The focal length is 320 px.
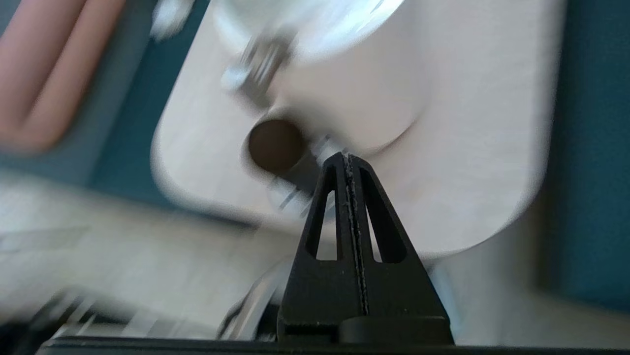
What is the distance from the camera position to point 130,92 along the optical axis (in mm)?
1210

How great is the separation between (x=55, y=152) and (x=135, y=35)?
0.538 metres

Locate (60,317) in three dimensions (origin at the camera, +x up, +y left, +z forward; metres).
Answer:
(-0.266, 0.491, 0.604)

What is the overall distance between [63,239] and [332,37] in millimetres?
2146

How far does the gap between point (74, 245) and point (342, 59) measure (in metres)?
2.049

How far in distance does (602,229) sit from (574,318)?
1.747ft

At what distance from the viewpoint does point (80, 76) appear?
1.024 m

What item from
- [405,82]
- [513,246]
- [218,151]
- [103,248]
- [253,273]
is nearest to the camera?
[405,82]

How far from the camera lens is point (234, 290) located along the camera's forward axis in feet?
4.332

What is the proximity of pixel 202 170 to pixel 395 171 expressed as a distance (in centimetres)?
33.5

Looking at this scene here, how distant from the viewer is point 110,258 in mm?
1616

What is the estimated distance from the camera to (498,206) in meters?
0.382

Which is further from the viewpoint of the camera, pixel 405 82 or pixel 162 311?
pixel 162 311

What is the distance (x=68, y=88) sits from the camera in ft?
3.270

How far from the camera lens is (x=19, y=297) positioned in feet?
5.825

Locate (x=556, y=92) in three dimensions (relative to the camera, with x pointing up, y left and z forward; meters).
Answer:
(0.184, -0.517, 0.674)

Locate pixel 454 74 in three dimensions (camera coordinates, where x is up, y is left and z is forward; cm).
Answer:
(15.2, -20.3, 46.3)

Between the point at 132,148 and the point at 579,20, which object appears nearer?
the point at 579,20

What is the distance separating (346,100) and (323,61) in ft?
0.236

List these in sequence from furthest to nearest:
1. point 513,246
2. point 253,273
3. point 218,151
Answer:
1. point 253,273
2. point 513,246
3. point 218,151

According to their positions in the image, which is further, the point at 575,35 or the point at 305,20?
the point at 575,35

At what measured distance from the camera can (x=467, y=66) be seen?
45.9 cm

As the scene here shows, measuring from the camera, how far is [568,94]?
0.665m
